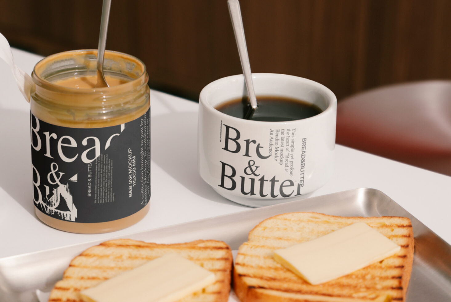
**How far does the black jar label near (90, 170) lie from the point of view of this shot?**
47.5 centimetres

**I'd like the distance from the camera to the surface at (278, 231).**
49.6 centimetres

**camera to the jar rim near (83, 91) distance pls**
45.9 centimetres

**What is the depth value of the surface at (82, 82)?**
50.6 centimetres

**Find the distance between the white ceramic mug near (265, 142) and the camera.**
50.3 centimetres

